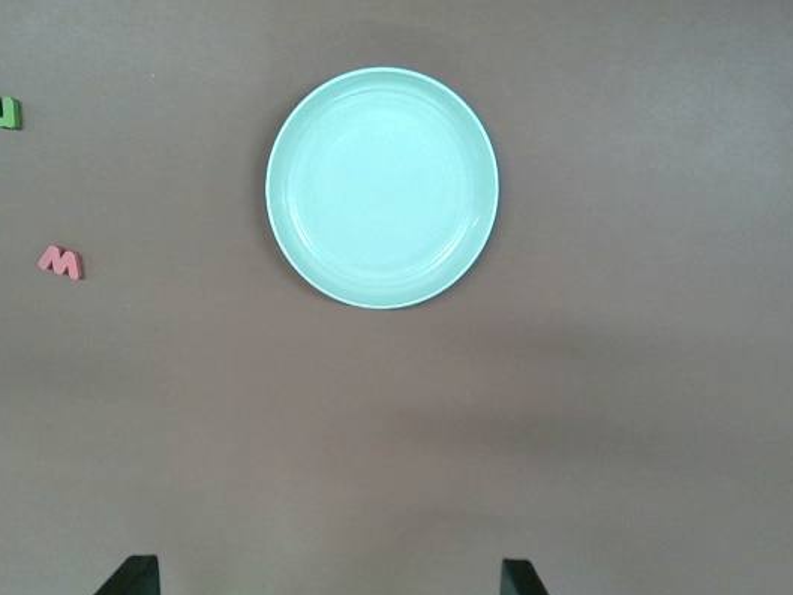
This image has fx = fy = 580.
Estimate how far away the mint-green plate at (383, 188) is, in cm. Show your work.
True size: about 20.0 cm
Edges: (382, 68), (382, 309)
Apparent size = 309 - 68 = 241 px
Depth = focal length * true size / apparent size = 580 * 20.0 / 241 = 48.1 cm
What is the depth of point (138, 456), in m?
0.59
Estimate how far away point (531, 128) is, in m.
0.50
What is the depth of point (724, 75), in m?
0.49
